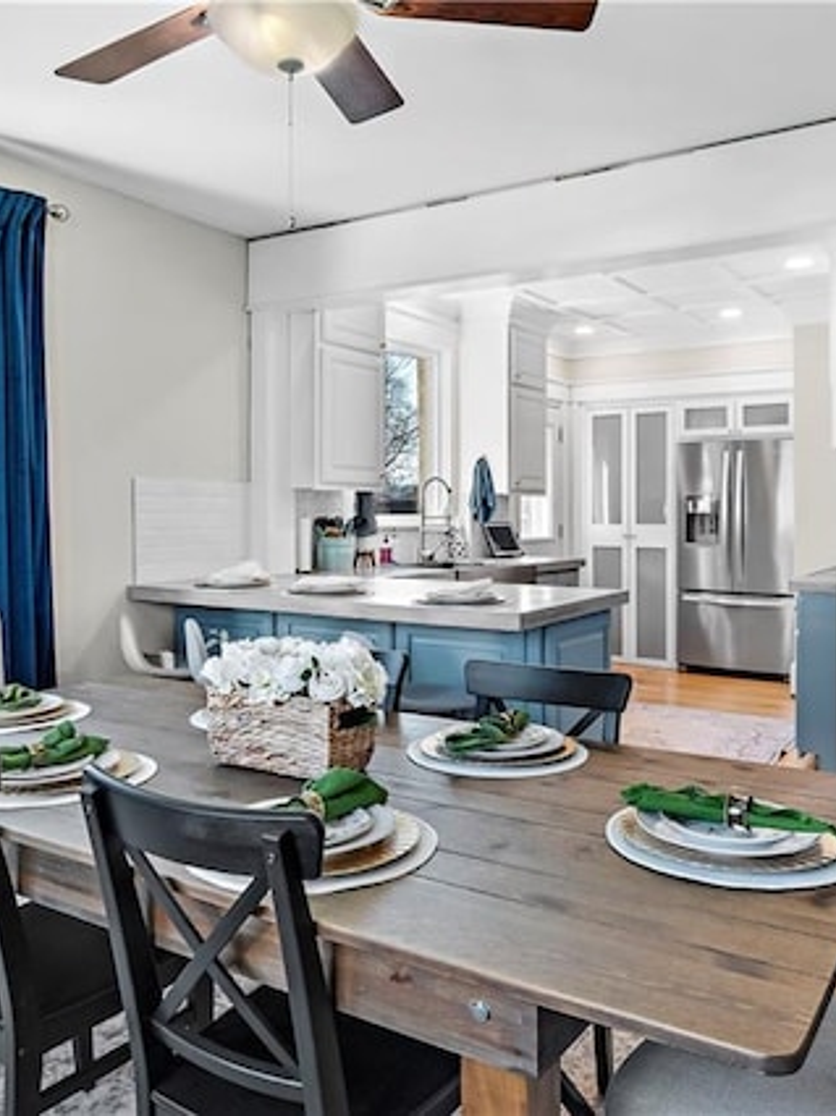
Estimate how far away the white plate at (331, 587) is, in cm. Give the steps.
Opposite edges: (288, 587), (366, 587)
Actual size ≈ 31.6 cm
Size in the image = 366 - 288 = 78 px
Focal length ≈ 970 px
Depth = focal length × actual size / size in the image = 970 × 31.6 / 78 = 393.0 cm
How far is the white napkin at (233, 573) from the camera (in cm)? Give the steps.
Opposite edges: (197, 582), (269, 574)
Actual size ≈ 31.4 cm
Size in the image = √((269 - 197)² + (582 - 574)²) = 72 px
Depth = focal length × actual size / size in the image = 970 × 31.4 / 72 = 423.0 cm
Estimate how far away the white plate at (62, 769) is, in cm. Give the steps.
Opposite edges: (0, 775), (122, 754)
Actual size ≈ 21.5 cm
Size in the image = √((122 - 0)² + (775 - 754)²) = 124 px
Depth = focal length × actual size / size in the image = 970 × 21.5 / 124 = 168.2 cm
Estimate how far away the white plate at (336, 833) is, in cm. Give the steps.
Opposite edges: (249, 808), (395, 817)
Actual size ≈ 20.7 cm
Size in the image = √((395 - 249)² + (817 - 808)²) = 146 px
Depth = focal length × actual size / size in the image = 970 × 20.7 / 146 = 137.5 cm
